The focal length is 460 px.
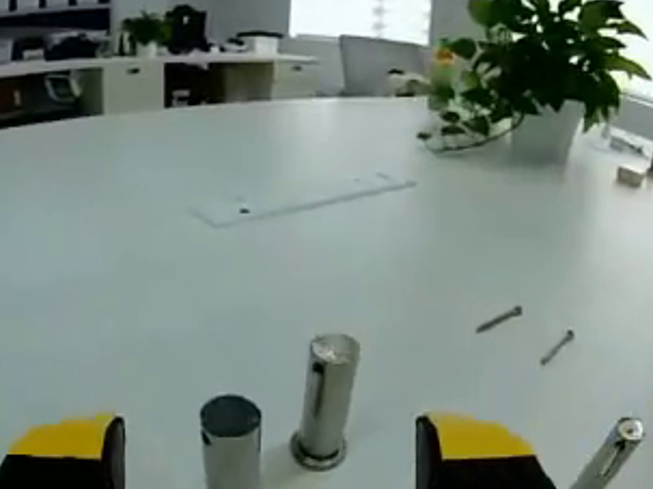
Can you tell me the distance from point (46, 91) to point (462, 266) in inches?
180.01

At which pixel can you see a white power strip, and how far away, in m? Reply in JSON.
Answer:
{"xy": [311, 199], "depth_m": 0.492}

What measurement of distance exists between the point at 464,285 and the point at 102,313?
0.890 feet

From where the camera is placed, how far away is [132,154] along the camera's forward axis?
0.591 m

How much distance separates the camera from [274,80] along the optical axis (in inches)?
120.78

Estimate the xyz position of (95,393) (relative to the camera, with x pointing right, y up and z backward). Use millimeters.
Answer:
(-117, -80, -206)

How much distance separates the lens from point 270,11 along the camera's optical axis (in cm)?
426.7

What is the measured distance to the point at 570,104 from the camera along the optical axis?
72.6cm

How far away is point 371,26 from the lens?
3350 millimetres

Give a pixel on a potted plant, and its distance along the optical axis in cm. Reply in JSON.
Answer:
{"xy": [535, 74], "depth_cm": 74.3}

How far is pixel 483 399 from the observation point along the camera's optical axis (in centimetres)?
24.0

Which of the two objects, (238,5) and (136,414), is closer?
(136,414)

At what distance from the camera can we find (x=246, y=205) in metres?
0.456

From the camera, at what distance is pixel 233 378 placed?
23.6 cm

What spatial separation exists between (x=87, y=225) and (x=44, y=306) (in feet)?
0.441

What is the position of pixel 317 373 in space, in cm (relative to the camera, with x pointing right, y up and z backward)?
(-0.2, -5.0, -17.1)

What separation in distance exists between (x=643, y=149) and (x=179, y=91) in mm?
3649

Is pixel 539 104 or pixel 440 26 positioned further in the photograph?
pixel 440 26

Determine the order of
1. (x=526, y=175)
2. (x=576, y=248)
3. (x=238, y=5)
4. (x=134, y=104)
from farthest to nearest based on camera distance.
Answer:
1. (x=238, y=5)
2. (x=134, y=104)
3. (x=526, y=175)
4. (x=576, y=248)
